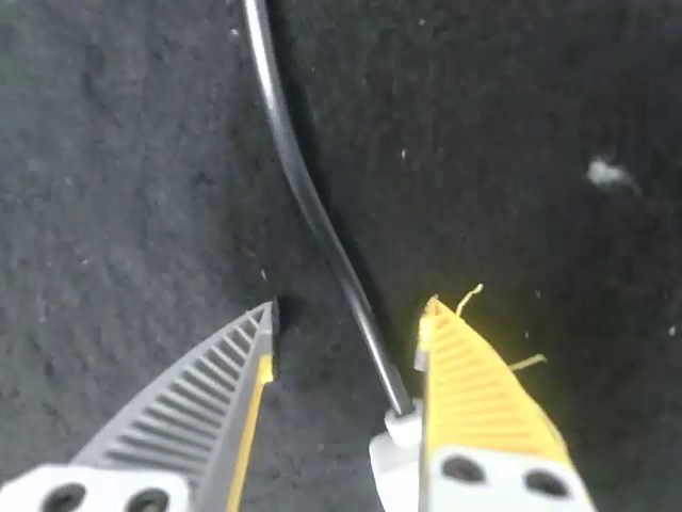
<question>In the actual world, the surface at (x=276, y=333) is how far from the surface at (x=429, y=296) in cm?</question>
<answer>~4.1 cm</answer>
<question>In the actual world, the surface at (x=630, y=240) is how far from the surface at (x=98, y=485) in cm?</question>
<answer>~12.6 cm</answer>
<question>In the actual world, the surface at (x=318, y=394) is how far from the surface at (x=642, y=185) in cm?</question>
<answer>~9.8 cm</answer>
<question>How far back from the lens is the surface at (x=474, y=205) in cm?</question>
<answer>About 11.9 cm from the camera.</answer>
<question>Which one is closer up, the surface at (x=98, y=485) or the surface at (x=429, y=296)?</question>
<answer>Should be the surface at (x=98, y=485).</answer>
<question>Range to the surface at (x=630, y=240) in cm?</question>
<answer>That's 12.2 cm.</answer>
<question>Quick one: depth of the surface at (x=276, y=333) in cm?</question>
<answer>Around 12.2 cm.</answer>
